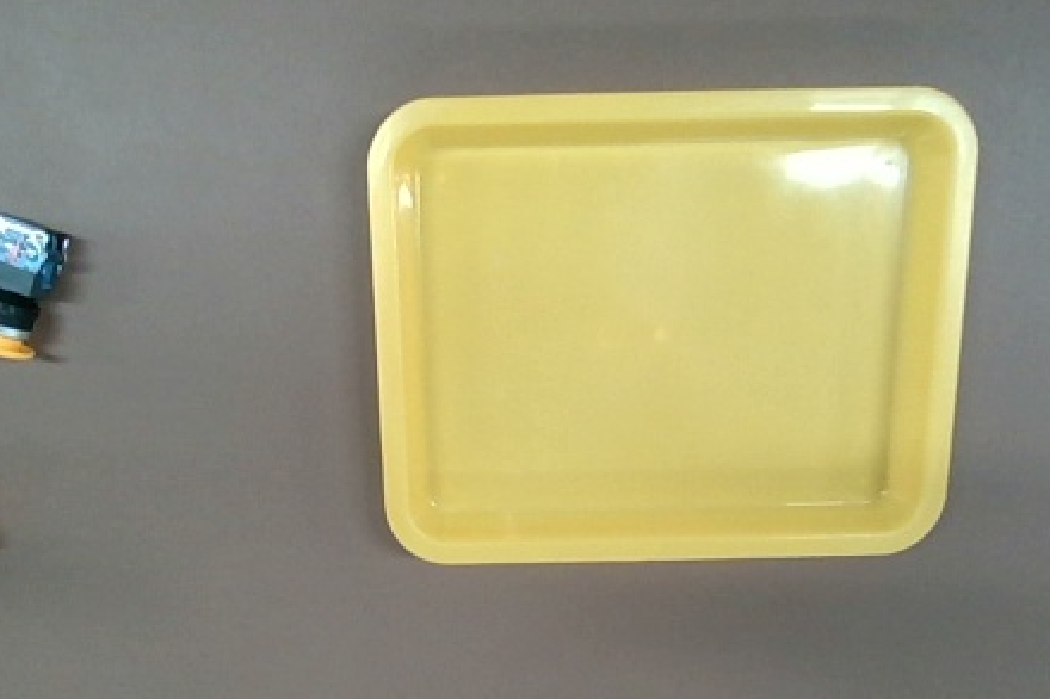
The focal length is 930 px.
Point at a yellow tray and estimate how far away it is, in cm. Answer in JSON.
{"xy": [669, 313], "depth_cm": 54.6}
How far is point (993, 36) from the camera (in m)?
0.507
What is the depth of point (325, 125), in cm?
52.2
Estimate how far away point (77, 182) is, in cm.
53.2
